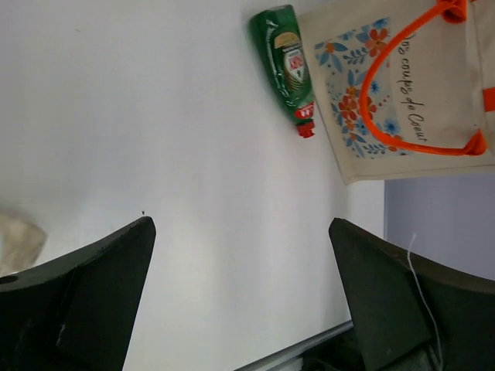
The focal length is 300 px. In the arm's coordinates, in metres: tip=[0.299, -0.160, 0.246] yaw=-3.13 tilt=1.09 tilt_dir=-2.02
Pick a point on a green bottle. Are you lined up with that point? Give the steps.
Green bottle: pixel (274, 28)
Spot straight below the gripper: (106, 212)
Gap right in the image ≈ 0.207 m
Gap up in the image ≈ 0.267 m
Image right, in the arm's axes = (cos(yaw), sin(yaw)) = (cos(-3.13), sin(-3.13)) = (-1.000, -0.012)
Image up, in the arm's axes = (-sin(yaw), cos(yaw)) = (0.012, -1.000)
Move = gap right × image right + gap up × image up = 0.207 × (-1.000, -0.012) + 0.267 × (0.012, -1.000) = (-0.204, -0.269) m
Target = tip + move = (0.299, -0.160) + (-0.204, -0.269) = (0.095, -0.429) m
Length of the move = √((-0.204)² + (-0.269)²) = 0.338 m
Lined up (within 0.02 m)? 0.338 ≥ 0.02, so no
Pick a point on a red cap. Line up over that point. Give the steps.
Red cap: pixel (305, 129)
Spot straight below the gripper: (106, 212)
Gap right in the image ≈ 0.303 m
Gap up in the image ≈ 0.138 m
Image right, in the arm's axes = (cos(yaw), sin(yaw)) = (cos(-3.13), sin(-3.13)) = (-1.000, -0.012)
Image up, in the arm's axes = (-sin(yaw), cos(yaw)) = (0.012, -1.000)
Move = gap right × image right + gap up × image up = 0.303 × (-1.000, -0.012) + 0.138 × (0.012, -1.000) = (-0.301, -0.142) m
Target = tip + move = (0.299, -0.160) + (-0.301, -0.142) = (-0.002, -0.302) m
Length of the move = √((-0.301)² + (-0.142)²) = 0.333 m
Lined up before moving (within 0.02 m)? 0.333 ≥ 0.02, so no
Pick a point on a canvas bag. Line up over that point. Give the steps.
Canvas bag: pixel (428, 100)
Spot straight below the gripper: (106, 212)
Gap right in the image ≈ 0.359 m
Gap up in the image ≈ 0.157 m
Image right, in the arm's axes = (cos(yaw), sin(yaw)) = (cos(-3.13), sin(-3.13)) = (-1.000, -0.012)
Image up, in the arm's axes = (-sin(yaw), cos(yaw)) = (0.012, -1.000)
Move = gap right × image right + gap up × image up = 0.359 × (-1.000, -0.012) + 0.157 × (0.012, -1.000) = (-0.357, -0.161) m
Target = tip + move = (0.299, -0.160) + (-0.357, -0.161) = (-0.058, -0.321) m
Length of the move = √((-0.357)² + (-0.161)²) = 0.392 m
Lined up before moving (within 0.02 m)? 0.392 ≥ 0.02, so no
